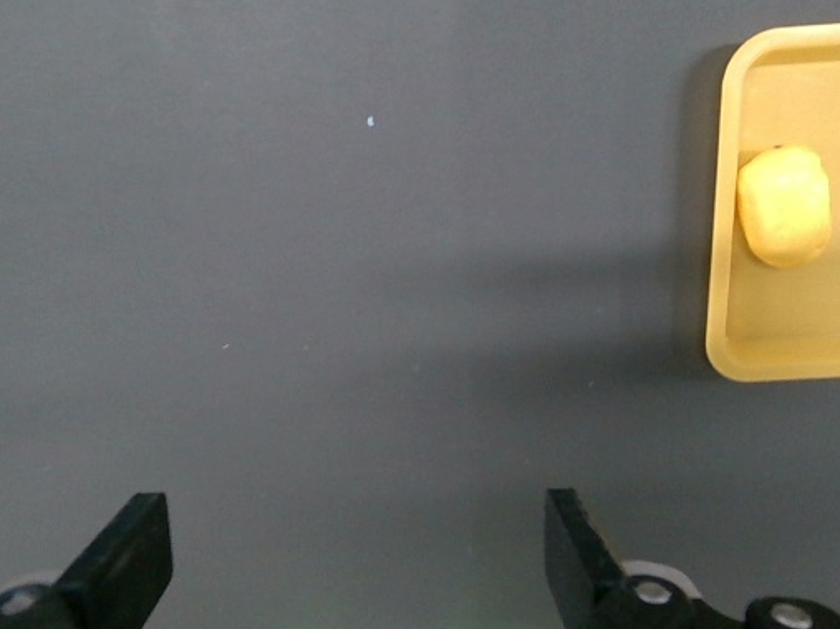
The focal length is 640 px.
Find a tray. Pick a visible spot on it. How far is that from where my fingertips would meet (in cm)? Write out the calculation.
Where the fingertips would meet: pixel (359, 532), depth ≈ 16.4 cm
Tray: pixel (837, 88), depth ≈ 47.0 cm
Forward = object depth − fingertip depth = 47.0 − 16.4 = 30.6 cm
Right of the fingertips ≈ 33.4 cm
Down from the fingertips ≈ -21.1 cm
Straight-line distance = √(forward² + right² + down²) = √(30.6² + 33.4² + (-21.1)²) = 50.0 cm
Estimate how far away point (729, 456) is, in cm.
55.8
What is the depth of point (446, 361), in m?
0.540
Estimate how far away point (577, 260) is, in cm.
51.3
